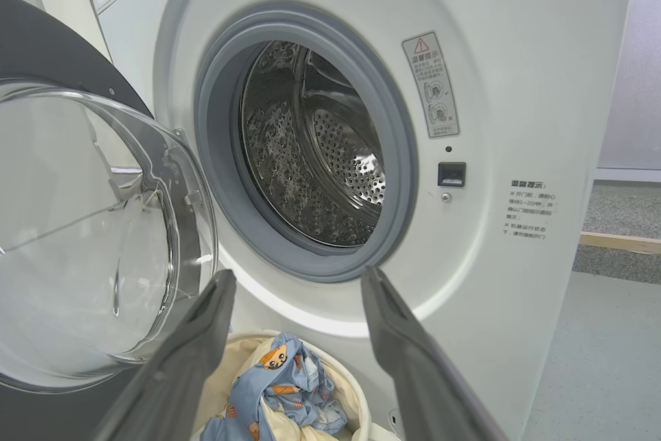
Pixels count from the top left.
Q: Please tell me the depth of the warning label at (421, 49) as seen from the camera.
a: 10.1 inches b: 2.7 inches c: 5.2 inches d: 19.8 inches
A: a
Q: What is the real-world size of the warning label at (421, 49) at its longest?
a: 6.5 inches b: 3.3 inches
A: b
